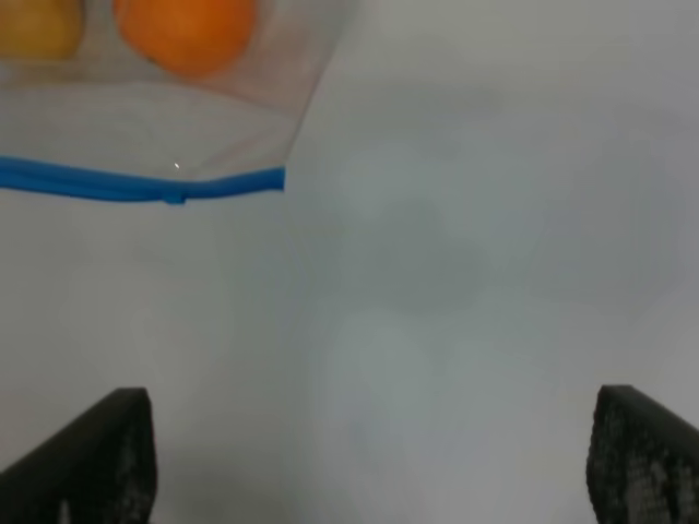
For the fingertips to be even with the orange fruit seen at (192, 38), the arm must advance 10 inches.
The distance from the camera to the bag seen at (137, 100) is 16 inches.
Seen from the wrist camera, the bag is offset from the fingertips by 5 inches left.
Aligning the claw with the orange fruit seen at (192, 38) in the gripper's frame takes 3 inches left and 2 inches up.
